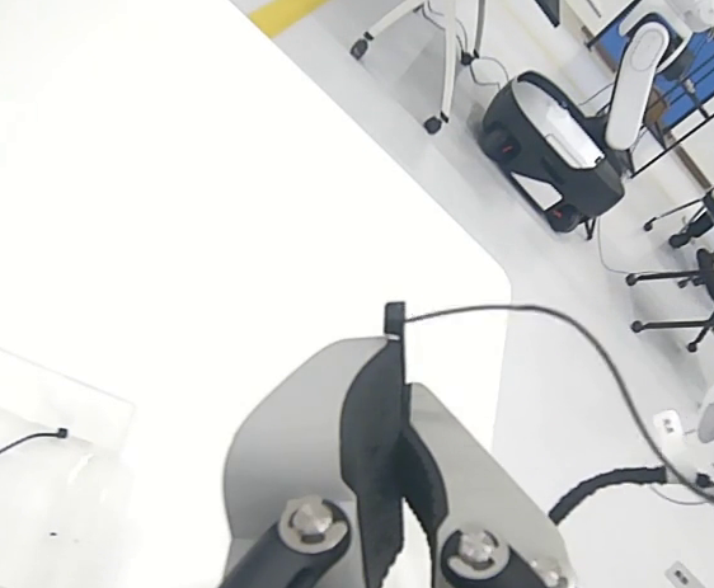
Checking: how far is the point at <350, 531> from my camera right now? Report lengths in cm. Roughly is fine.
8

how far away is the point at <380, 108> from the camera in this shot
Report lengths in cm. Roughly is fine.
251

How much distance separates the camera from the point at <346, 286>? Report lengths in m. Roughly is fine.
0.51

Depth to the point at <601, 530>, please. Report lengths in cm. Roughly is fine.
197

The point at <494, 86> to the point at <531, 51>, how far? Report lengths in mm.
900

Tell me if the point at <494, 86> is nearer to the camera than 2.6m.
no

